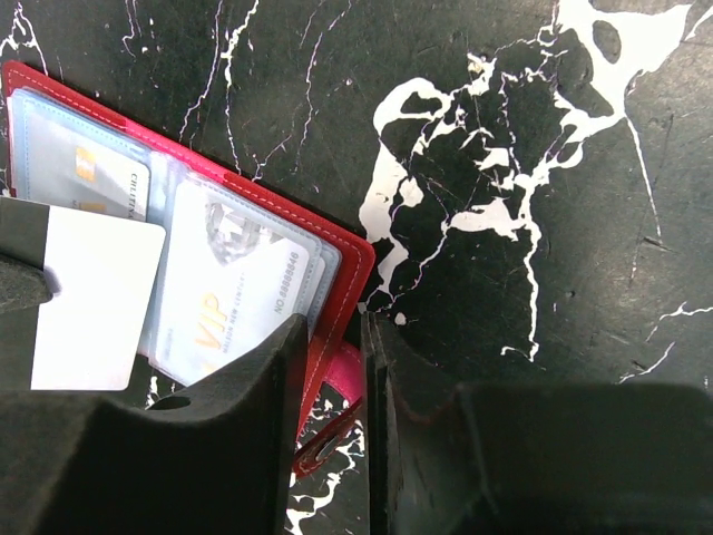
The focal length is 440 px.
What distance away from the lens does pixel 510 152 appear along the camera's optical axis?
0.116 m

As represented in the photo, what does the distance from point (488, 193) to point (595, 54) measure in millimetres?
40

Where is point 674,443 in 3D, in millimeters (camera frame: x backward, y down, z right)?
(-32, 13, 23)

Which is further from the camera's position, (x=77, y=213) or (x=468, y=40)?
(x=77, y=213)

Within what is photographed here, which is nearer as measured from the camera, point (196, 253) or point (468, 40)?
point (468, 40)

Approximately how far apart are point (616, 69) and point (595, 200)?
0.101 ft

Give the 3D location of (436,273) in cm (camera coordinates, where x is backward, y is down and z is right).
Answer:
(-13.7, 0.1, 2.5)

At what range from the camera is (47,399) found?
0.033m

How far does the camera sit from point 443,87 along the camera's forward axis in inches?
4.55

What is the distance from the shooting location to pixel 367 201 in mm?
136

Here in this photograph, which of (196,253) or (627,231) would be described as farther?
(196,253)

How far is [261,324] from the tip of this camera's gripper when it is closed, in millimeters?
28

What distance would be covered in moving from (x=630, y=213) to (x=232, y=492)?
11.1 cm

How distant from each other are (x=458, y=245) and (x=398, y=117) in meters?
0.041

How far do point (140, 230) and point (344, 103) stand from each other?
0.283ft

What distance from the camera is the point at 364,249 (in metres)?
0.137

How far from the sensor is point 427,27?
0.112 m

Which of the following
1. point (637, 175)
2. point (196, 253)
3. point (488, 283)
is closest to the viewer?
point (637, 175)

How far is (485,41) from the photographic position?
0.108 m

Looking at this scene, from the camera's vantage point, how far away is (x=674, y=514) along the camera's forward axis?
29 mm

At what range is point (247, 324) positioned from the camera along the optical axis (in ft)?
0.527

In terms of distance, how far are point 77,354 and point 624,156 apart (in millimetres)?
196

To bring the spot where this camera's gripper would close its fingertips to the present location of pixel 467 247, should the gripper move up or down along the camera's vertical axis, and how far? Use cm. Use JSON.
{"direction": "up", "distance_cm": 2.4}

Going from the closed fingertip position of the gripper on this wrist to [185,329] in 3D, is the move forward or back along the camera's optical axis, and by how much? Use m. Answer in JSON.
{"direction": "forward", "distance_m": 0.026}

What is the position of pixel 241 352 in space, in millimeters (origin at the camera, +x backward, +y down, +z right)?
(-168, 31, -45)

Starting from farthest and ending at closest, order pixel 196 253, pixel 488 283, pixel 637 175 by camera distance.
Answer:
pixel 196 253
pixel 488 283
pixel 637 175

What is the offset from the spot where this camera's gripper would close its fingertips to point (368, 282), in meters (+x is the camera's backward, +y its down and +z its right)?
(0.002, -0.013, 0.012)
